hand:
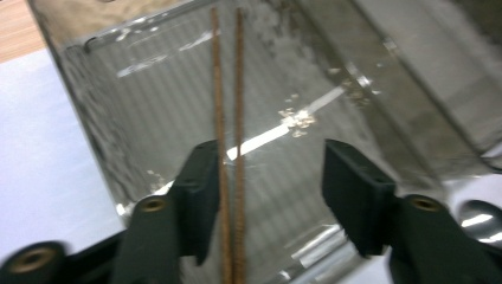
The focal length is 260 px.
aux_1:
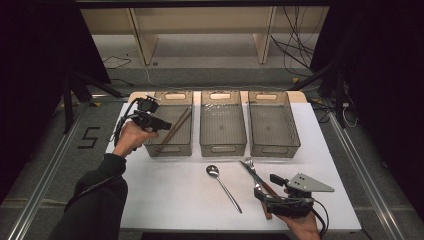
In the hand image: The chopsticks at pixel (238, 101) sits 23 cm from the camera.
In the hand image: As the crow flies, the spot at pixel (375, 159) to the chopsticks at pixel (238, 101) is 13 cm.
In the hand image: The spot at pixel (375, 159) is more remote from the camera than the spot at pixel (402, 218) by 16 cm.
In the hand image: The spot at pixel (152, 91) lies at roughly 23 cm from the camera.
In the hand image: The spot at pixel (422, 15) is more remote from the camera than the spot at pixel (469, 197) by 6 cm.
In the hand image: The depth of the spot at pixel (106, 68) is 23 cm.
